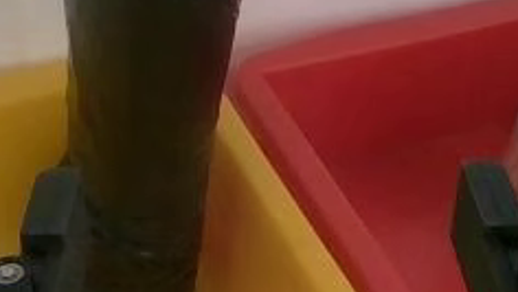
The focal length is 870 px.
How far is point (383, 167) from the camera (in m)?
0.39
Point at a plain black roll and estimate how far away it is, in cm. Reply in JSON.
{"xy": [148, 137], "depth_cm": 22.9}
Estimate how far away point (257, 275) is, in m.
0.29
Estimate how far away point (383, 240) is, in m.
0.36
